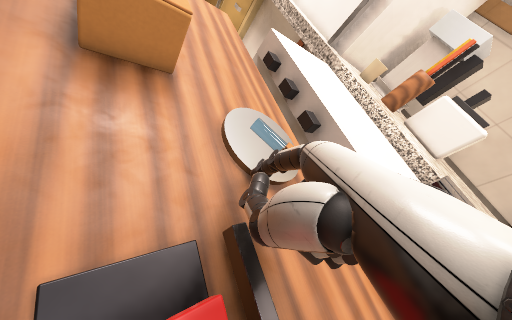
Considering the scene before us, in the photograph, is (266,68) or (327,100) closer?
(327,100)

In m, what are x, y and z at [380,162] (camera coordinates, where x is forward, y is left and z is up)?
(0.509, -0.333, -0.007)

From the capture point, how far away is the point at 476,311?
5.1 cm

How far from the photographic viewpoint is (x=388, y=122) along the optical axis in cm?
73.5

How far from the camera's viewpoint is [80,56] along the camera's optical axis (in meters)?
0.246

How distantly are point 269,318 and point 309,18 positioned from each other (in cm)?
140.1

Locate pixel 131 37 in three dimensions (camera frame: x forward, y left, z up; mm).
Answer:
(261, 171, 168)

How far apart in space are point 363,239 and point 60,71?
333 millimetres

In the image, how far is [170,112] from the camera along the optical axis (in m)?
0.280

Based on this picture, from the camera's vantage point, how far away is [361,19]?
0.910 metres

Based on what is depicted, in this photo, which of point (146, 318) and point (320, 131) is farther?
point (320, 131)

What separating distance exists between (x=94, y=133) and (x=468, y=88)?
1.729m

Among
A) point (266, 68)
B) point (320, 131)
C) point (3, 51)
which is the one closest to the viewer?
point (3, 51)

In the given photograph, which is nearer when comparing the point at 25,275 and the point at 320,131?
the point at 25,275

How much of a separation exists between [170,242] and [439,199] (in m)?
0.204

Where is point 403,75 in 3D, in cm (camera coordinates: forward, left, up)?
(104.6, -81.2, 46.5)

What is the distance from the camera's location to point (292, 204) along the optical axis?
0.356 feet

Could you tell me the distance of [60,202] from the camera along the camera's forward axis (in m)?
0.158

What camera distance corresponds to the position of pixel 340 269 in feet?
0.990

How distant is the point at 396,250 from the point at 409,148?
0.802 meters

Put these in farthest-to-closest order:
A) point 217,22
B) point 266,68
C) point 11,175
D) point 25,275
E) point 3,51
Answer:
point 266,68, point 217,22, point 3,51, point 11,175, point 25,275

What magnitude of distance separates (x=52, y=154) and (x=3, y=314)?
0.118 metres

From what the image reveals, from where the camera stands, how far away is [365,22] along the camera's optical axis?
897 millimetres
